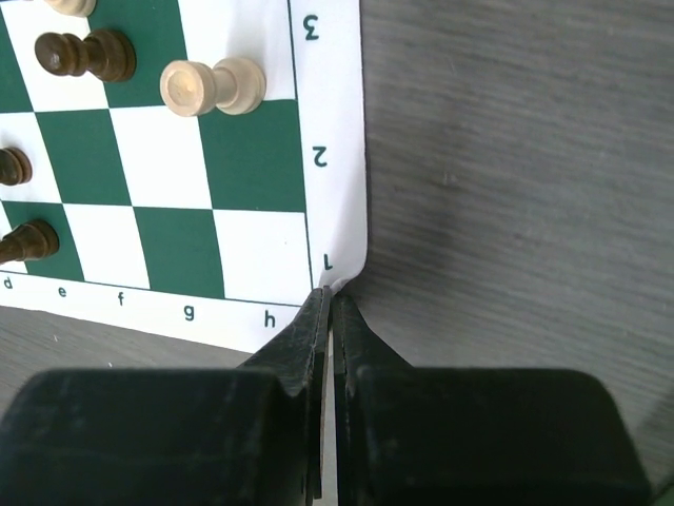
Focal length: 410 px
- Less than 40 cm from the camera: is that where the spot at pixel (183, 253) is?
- Yes.
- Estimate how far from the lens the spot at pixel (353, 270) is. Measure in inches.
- 5.7 in.
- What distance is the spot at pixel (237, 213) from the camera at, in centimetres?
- 15.0 cm.
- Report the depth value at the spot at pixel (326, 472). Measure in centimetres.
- 19.0 cm.
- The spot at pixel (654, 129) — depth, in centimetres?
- 10.5 cm.
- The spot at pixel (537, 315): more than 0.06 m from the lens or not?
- Yes.
